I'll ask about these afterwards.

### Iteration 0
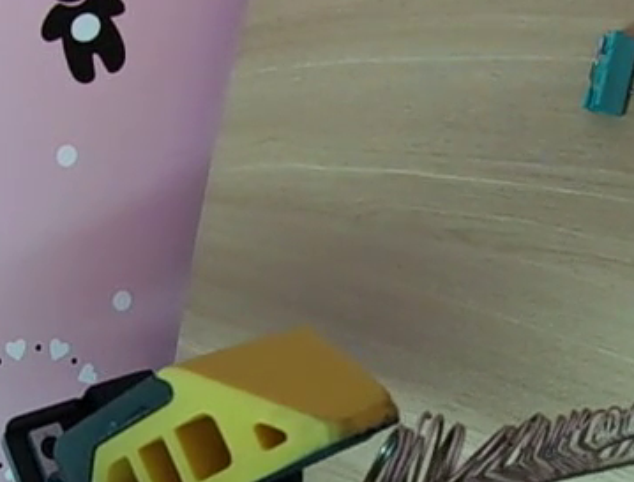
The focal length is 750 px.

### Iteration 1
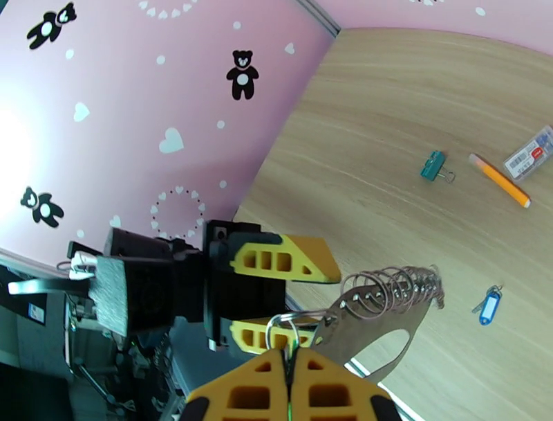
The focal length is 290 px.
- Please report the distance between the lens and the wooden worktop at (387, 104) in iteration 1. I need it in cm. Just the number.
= 56.2
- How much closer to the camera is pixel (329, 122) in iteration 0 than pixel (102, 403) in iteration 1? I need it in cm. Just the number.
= 162.0
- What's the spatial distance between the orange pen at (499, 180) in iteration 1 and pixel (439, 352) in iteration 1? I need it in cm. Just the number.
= 27.6
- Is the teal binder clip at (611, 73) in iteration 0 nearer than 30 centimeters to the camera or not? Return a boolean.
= false
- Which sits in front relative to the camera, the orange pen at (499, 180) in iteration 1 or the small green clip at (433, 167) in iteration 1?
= orange pen
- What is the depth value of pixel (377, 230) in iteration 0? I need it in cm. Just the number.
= 57.1
